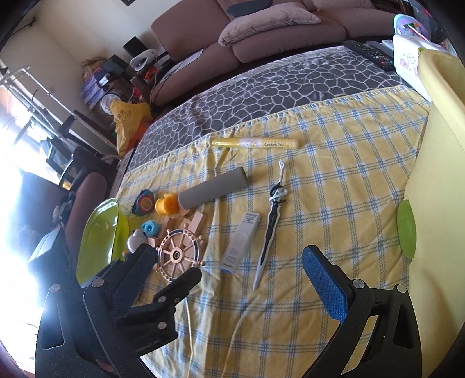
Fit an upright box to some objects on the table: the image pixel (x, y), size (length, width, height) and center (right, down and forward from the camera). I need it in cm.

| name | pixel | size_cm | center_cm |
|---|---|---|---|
| gray cylinder | [236, 179] | [9.9, 2.1, 3.0] | [-2.4, 0.4, 24.2] |
| yellow tube | [249, 142] | [14.5, 1.3, 1.5] | [2.7, -6.7, 26.5] |

